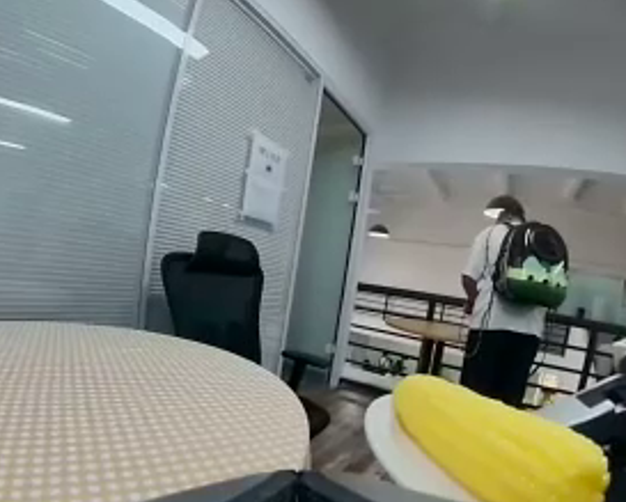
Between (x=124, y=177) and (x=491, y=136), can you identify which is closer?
(x=124, y=177)

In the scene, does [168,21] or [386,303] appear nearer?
[168,21]

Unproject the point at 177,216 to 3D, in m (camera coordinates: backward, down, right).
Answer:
(-1.458, -0.161, -0.587)

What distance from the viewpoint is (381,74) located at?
3200 mm

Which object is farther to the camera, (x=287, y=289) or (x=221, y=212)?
(x=287, y=289)

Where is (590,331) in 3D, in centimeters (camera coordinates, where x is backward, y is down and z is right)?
(-231.2, 55.2, 219.0)

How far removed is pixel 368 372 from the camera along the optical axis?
3132 millimetres

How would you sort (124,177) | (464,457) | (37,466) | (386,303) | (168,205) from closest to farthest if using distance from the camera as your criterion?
(464,457) → (37,466) → (124,177) → (168,205) → (386,303)

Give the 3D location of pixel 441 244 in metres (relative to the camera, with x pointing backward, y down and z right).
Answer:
(-3.543, -0.090, 1.329)

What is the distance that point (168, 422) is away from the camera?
0.443 meters

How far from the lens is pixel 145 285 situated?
132.4 centimetres

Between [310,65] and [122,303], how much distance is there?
1.899 metres

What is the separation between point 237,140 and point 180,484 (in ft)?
5.502

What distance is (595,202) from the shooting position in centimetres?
290.5

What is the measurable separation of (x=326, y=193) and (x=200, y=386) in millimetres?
2400

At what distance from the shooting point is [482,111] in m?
2.738

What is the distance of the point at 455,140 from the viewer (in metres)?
2.838

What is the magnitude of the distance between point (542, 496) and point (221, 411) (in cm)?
49.9

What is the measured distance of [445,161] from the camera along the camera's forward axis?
9.401 feet

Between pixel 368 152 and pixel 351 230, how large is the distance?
0.733 meters

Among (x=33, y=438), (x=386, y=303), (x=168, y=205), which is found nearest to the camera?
(x=33, y=438)

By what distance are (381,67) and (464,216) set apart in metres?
1.670

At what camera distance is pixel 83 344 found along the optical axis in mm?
721
